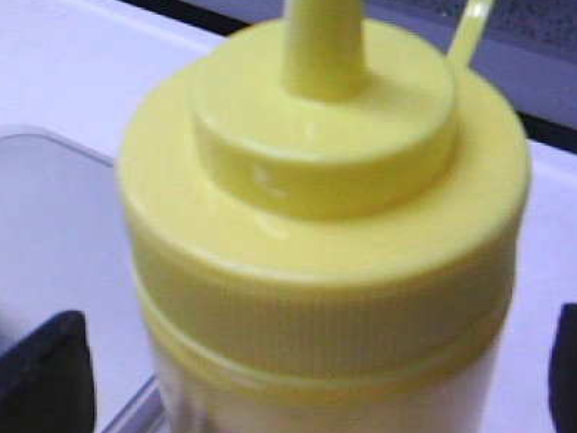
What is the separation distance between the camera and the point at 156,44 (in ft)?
1.44

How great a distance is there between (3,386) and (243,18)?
0.38 meters

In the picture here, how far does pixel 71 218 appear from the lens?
0.28 metres

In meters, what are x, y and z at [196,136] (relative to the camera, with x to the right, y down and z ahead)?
(-0.013, -0.011, 0.101)

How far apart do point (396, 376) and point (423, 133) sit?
0.03 metres

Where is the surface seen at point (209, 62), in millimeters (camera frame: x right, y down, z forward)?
(-12, -23, 106)

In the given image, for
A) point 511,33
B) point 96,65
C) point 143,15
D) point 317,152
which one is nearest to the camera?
point 317,152

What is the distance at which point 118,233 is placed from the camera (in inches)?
10.74

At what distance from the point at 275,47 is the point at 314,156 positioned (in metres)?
0.03

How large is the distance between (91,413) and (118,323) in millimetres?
130

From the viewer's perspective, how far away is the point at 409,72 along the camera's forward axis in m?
0.10

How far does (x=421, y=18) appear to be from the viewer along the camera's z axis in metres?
0.36

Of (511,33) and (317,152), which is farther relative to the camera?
(511,33)

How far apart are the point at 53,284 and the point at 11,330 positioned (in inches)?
0.82

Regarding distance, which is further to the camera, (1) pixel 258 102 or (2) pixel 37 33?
(2) pixel 37 33

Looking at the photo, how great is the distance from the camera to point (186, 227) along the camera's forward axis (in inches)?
3.72

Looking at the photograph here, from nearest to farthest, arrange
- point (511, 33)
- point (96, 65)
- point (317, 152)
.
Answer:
point (317, 152)
point (511, 33)
point (96, 65)

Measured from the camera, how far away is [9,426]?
0.09 m

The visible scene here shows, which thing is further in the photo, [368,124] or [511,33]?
[511,33]

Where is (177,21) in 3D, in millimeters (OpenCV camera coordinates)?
(-71, -124, 458)

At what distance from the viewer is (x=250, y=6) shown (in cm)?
43.1

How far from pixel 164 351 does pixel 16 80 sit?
0.34 metres

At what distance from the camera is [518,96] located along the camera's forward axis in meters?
0.37
